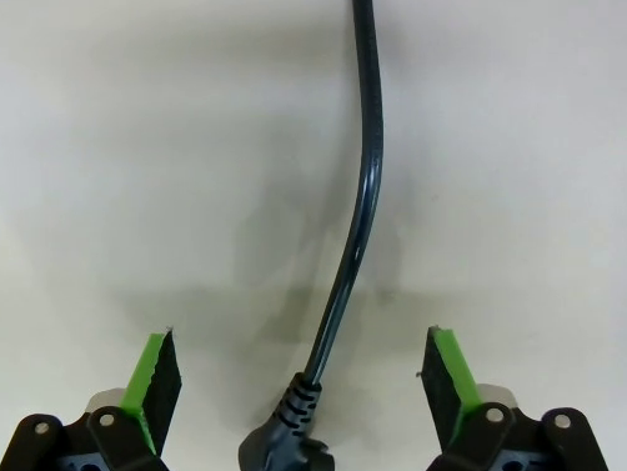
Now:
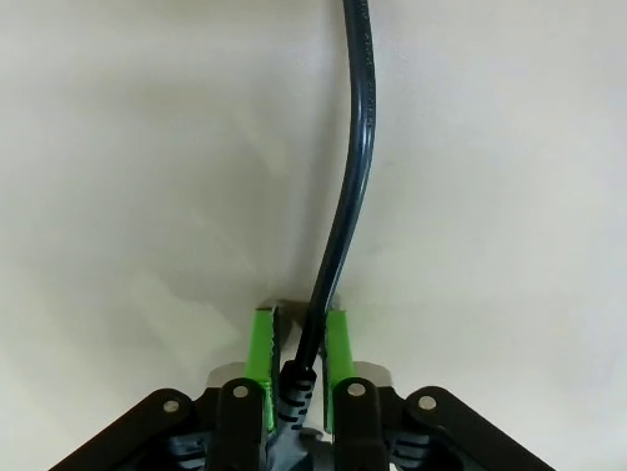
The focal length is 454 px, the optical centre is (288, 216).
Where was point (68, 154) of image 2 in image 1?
[161, 211]
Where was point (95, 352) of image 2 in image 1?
[192, 380]
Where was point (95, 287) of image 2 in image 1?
[191, 322]
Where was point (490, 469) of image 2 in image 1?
on the gripper
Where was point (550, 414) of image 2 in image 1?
[619, 420]
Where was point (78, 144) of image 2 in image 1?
[169, 202]
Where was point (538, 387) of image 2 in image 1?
[603, 394]
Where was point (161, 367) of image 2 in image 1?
[251, 391]
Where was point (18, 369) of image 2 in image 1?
hidden
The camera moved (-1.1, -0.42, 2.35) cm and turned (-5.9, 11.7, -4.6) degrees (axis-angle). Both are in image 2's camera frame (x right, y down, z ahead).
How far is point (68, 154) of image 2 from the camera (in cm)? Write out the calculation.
Match in image 1: (161, 211)
Lens distortion: too large to triangulate
Depth ≈ 12.6 cm
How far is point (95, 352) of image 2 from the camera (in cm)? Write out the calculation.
Match in image 1: (192, 380)
Lens distortion: too large to triangulate
Depth ≈ 15.6 cm
